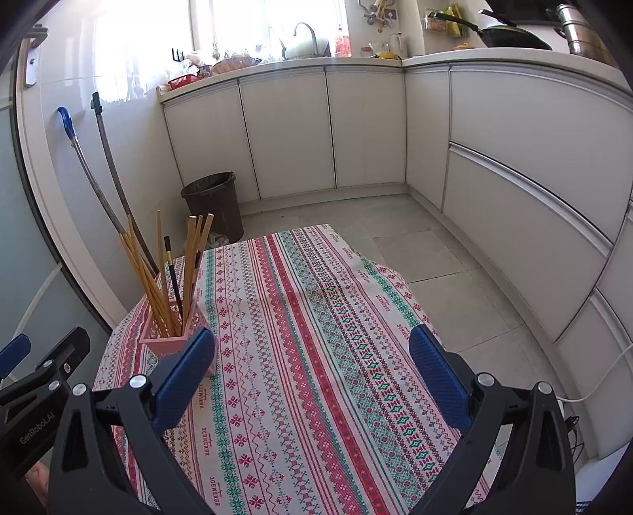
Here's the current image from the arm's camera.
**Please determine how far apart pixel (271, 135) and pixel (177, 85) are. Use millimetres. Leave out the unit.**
614

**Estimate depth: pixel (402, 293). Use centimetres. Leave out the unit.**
39.7

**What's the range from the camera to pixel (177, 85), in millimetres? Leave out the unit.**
858

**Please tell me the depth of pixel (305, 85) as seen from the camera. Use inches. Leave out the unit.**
35.5

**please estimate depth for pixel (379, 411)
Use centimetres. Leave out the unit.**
24.8

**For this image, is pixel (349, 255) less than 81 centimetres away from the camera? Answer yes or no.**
yes

